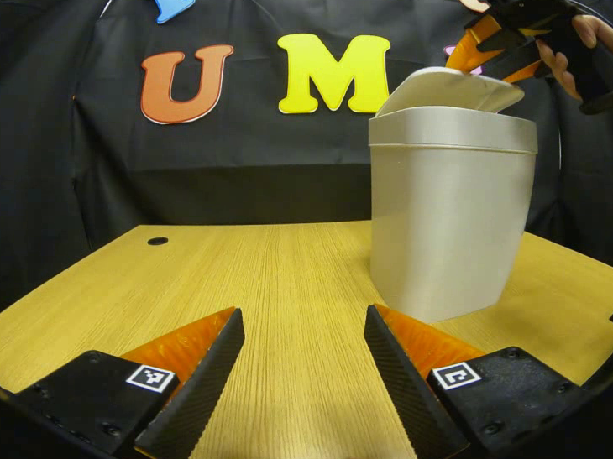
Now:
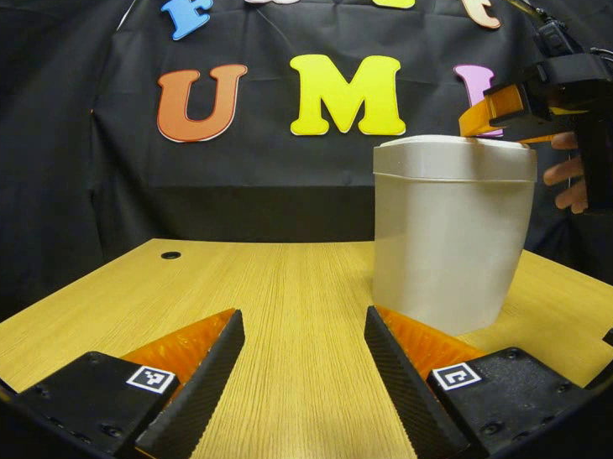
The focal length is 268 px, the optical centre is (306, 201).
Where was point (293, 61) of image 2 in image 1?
[281, 40]
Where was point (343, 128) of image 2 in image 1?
[333, 106]
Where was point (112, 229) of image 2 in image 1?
[96, 217]
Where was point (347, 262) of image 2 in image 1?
[341, 241]
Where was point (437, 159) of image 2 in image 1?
[438, 124]
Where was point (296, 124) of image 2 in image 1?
[284, 102]
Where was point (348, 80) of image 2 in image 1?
[338, 58]
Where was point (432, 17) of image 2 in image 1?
[422, 0]
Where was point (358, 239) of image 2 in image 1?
[352, 218]
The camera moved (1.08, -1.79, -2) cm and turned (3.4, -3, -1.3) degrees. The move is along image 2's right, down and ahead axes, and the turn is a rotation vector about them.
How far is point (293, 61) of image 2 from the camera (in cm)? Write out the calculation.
Match in image 1: (281, 40)
Lens distortion: too large to triangulate
Depth ≈ 69.5 cm
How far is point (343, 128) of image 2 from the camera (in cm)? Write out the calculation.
Match in image 1: (333, 106)
Lens distortion: too large to triangulate
Depth ≈ 71.3 cm
